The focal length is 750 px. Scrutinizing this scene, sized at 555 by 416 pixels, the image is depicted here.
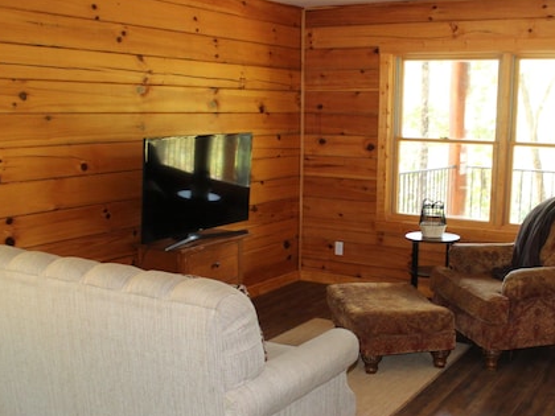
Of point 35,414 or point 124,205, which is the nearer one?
point 35,414

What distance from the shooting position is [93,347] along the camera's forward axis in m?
2.69

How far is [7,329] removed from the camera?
295 cm

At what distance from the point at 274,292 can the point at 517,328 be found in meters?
2.35

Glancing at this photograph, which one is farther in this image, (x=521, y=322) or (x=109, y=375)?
(x=521, y=322)

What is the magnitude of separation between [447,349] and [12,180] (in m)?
2.57

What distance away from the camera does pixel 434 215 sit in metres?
5.56

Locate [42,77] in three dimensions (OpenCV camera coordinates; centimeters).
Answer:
(-126, -70, 417)

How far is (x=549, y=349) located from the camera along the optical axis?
4697mm

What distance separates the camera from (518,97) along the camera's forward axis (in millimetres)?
5562

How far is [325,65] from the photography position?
20.6 feet

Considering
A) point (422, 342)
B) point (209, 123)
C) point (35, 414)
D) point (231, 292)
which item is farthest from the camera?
point (209, 123)

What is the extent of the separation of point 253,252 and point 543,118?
245 cm

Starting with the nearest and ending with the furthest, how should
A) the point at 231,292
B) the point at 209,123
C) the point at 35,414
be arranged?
the point at 231,292, the point at 35,414, the point at 209,123

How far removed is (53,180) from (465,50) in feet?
10.4

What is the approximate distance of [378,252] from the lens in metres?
6.21

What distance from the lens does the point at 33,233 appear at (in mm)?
4194

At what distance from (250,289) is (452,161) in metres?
1.90

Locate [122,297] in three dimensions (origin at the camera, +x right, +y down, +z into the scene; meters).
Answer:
(-0.52, 0.30, 2.57)

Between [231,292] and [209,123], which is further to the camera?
[209,123]

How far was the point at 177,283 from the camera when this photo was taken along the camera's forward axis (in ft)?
8.18

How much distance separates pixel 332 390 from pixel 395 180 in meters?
3.41

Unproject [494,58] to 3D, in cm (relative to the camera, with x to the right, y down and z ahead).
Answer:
(163, -112, 561)
